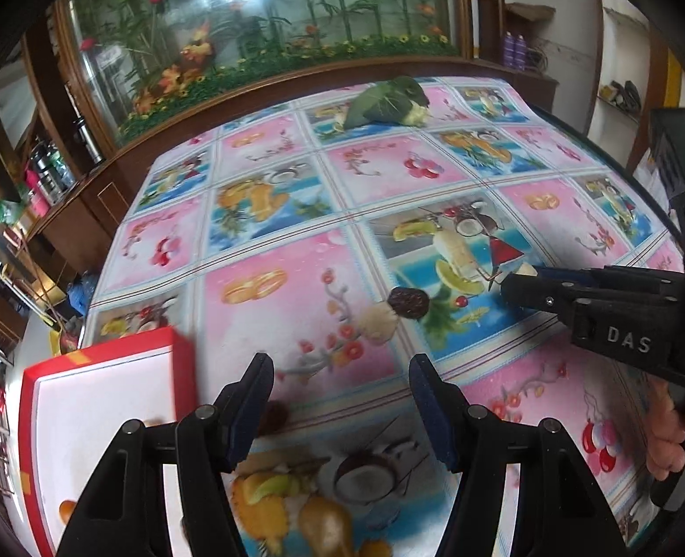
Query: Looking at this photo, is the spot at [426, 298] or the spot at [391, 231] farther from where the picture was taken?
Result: spot at [391, 231]
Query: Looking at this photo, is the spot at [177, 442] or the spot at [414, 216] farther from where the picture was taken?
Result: spot at [414, 216]
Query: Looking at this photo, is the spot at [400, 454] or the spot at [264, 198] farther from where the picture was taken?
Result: spot at [264, 198]
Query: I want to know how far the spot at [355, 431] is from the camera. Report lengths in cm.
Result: 13.1
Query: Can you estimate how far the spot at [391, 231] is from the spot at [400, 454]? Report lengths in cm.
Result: 16.2
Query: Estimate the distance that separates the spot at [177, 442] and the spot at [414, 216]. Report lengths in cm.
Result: 22.2
